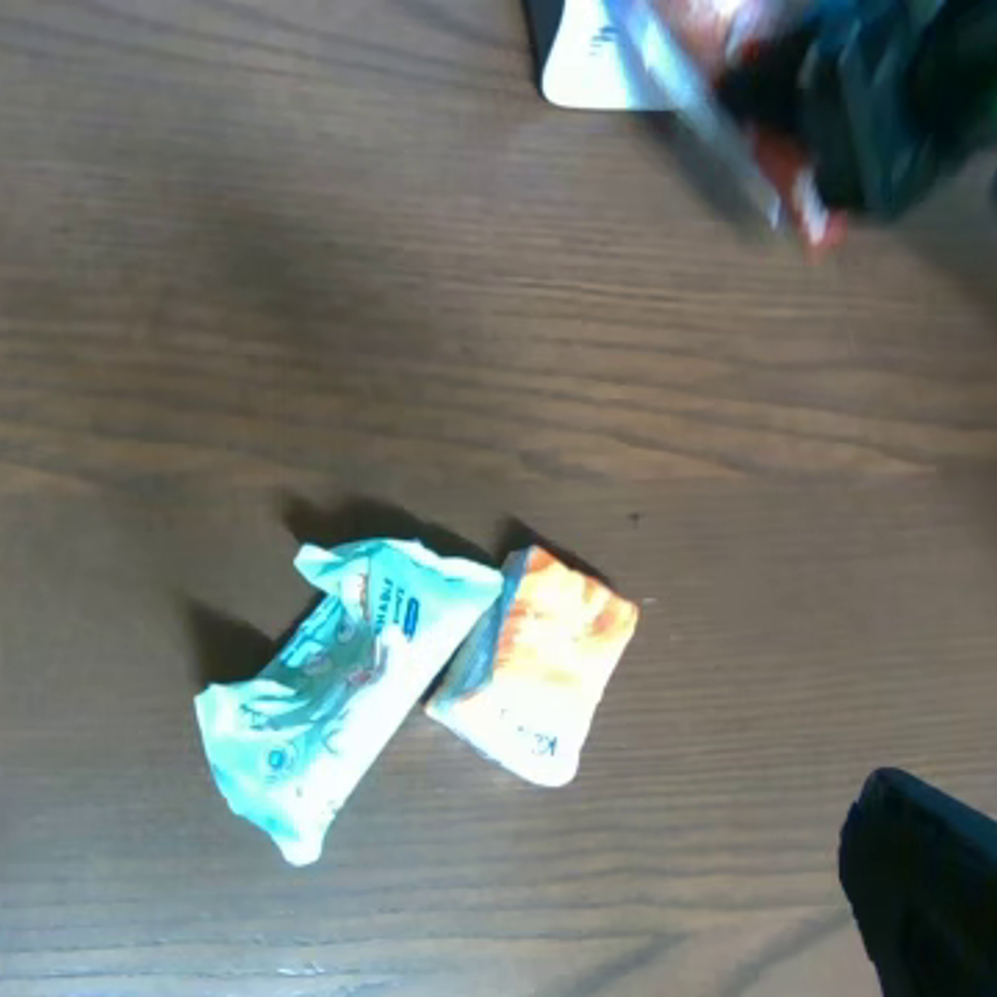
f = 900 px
Where is the snack packet at 297,724 left-right relative to the gripper fingers, and how far, in m? Tell me briefly.
That's 0.038 m to the left.

Along the approach axis only, how far from the fingertips to the snack packet at 297,724, in m? Tell me briefly.
Something like 0.163 m.

